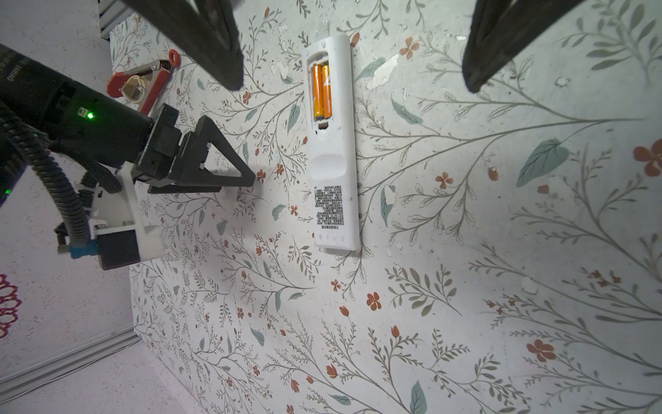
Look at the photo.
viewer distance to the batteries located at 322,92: 21.4 cm
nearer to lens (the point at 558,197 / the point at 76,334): The point at 558,197
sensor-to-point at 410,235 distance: 20.0 cm
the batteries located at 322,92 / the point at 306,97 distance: 1.8 cm
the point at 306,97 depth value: 22.1 cm
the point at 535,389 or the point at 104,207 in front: The point at 535,389
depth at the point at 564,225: 14.7 cm
